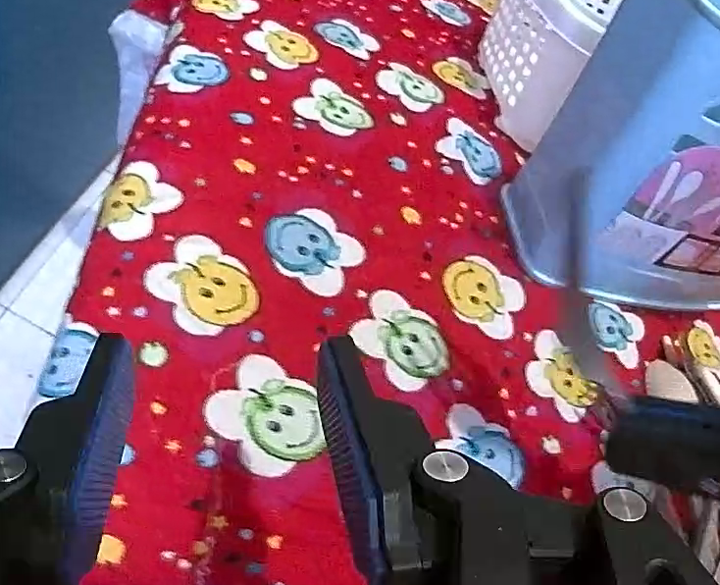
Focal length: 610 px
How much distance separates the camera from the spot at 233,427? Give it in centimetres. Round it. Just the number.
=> 18
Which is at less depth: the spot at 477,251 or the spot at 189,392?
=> spot at 189,392
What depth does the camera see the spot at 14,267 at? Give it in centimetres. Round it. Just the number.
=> 74
